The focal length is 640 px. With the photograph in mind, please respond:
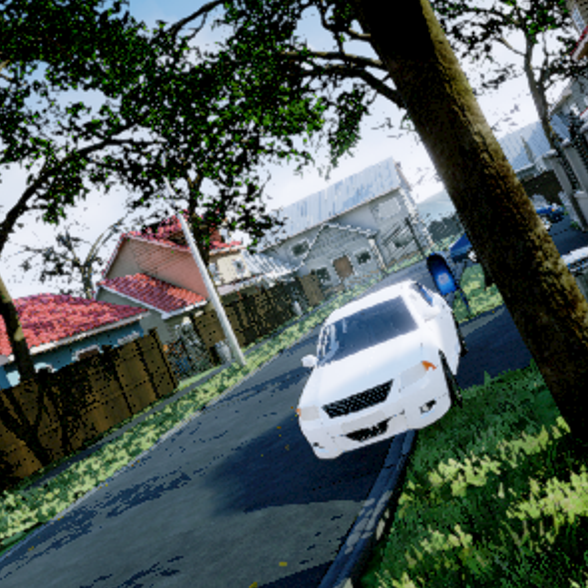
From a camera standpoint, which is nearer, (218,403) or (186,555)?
(186,555)

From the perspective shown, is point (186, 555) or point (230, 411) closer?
point (186, 555)

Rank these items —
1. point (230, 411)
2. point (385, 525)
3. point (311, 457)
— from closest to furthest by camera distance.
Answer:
1. point (385, 525)
2. point (311, 457)
3. point (230, 411)

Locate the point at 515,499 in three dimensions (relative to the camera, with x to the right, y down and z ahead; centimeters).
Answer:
(141, 128, 428)

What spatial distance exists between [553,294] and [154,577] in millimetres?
4572

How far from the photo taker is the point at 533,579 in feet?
11.2

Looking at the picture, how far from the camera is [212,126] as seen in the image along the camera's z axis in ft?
46.6

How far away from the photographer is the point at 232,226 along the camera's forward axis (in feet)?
61.7

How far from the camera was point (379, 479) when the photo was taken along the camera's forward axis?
6393 millimetres

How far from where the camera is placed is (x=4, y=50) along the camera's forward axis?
20.3m

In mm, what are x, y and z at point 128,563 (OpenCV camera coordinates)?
(-1776, 2820, 7156)

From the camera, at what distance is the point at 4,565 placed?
31.8ft

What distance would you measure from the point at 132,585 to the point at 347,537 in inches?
93.5

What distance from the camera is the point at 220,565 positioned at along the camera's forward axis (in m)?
5.96

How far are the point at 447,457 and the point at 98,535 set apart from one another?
5428 millimetres

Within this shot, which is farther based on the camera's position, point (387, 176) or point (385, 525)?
point (387, 176)

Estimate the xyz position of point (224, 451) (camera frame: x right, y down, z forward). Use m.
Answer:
(-1.15, 2.49, 10.71)

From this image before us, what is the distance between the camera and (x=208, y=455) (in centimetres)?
1098

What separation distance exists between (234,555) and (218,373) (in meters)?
18.9

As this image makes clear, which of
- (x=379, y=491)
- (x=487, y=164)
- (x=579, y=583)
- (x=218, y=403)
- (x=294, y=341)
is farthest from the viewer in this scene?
(x=294, y=341)

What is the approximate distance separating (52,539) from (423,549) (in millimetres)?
7419

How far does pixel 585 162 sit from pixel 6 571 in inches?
538

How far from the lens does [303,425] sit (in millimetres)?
7163
